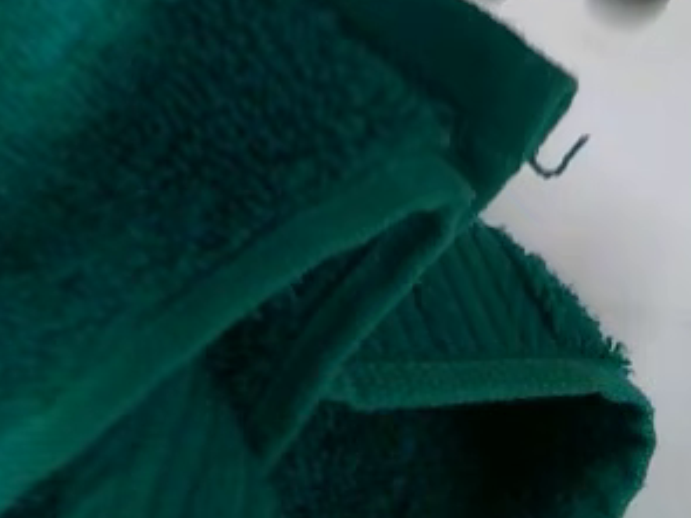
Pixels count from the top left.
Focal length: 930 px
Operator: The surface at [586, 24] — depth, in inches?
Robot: The surface at [586, 24] sits about 14.2 in away.
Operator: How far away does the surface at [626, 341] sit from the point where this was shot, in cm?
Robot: I'd say 23.0 cm.
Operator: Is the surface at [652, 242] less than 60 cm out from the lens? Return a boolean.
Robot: true
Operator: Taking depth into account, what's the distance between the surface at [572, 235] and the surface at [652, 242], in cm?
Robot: They're about 2.6 cm apart.
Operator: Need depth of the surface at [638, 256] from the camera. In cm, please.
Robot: 25.6 cm from the camera.
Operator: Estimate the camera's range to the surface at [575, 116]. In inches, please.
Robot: Close to 12.0 in.
